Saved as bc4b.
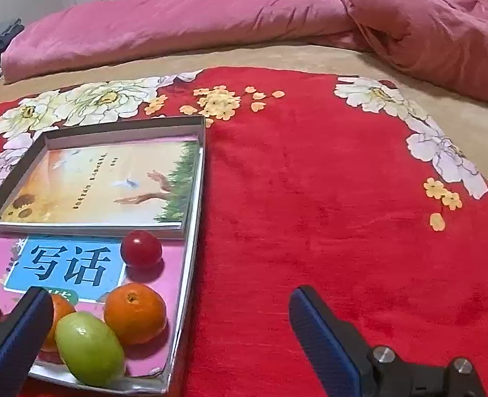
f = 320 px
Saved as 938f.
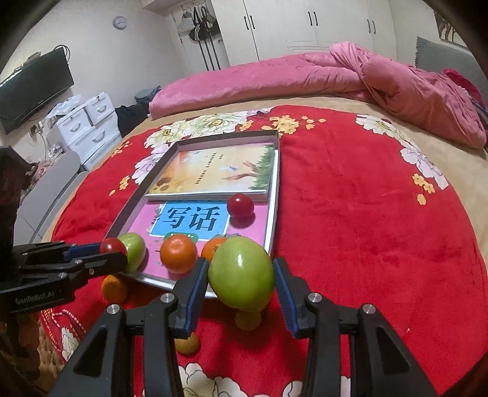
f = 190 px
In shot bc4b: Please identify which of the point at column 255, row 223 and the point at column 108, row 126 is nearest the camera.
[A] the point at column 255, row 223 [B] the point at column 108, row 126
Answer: [A] the point at column 255, row 223
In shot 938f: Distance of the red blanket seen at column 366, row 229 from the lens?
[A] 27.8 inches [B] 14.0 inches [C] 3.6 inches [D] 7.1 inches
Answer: [D] 7.1 inches
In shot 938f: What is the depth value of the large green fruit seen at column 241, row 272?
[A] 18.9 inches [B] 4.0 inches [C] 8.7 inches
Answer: [B] 4.0 inches
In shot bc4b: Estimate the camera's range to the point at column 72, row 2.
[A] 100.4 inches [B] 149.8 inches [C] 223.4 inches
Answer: [A] 100.4 inches
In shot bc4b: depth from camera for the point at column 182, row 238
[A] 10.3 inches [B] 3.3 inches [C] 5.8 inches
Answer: [A] 10.3 inches
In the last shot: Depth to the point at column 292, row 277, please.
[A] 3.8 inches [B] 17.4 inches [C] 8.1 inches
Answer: [A] 3.8 inches
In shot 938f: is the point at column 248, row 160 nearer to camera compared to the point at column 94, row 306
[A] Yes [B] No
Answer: [B] No
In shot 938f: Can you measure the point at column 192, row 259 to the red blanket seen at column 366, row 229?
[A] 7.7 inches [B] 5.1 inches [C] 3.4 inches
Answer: [A] 7.7 inches
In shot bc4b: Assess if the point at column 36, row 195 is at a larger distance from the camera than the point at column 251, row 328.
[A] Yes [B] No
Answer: [A] Yes
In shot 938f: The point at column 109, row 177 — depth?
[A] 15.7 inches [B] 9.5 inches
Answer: [A] 15.7 inches
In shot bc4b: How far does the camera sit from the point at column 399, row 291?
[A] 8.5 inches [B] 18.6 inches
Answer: [A] 8.5 inches
